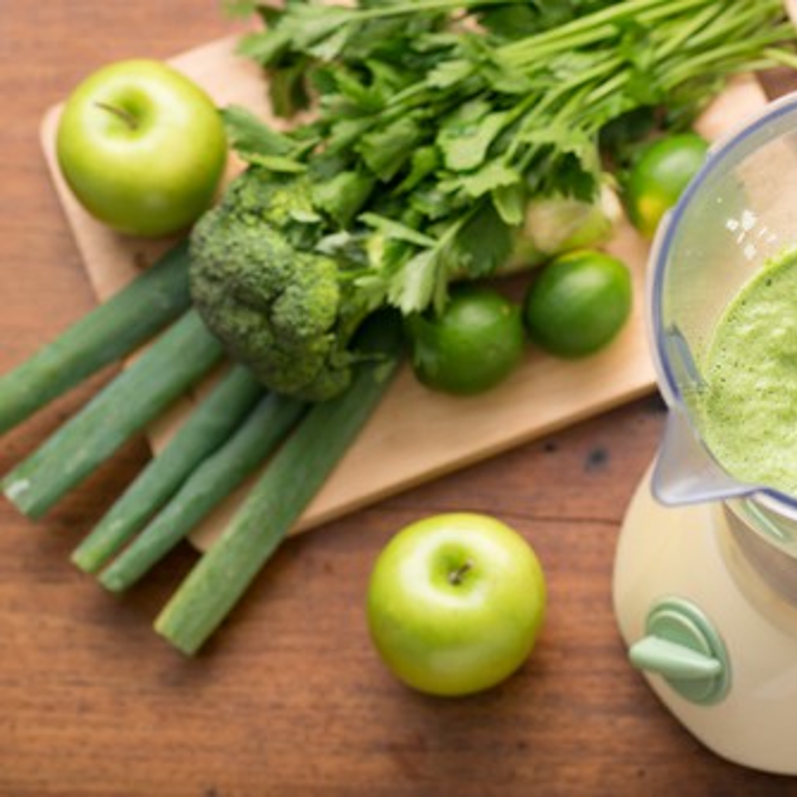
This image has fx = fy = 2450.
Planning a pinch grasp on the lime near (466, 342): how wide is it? Looks like 2.0 in.
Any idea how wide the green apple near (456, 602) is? About 3.0 in.
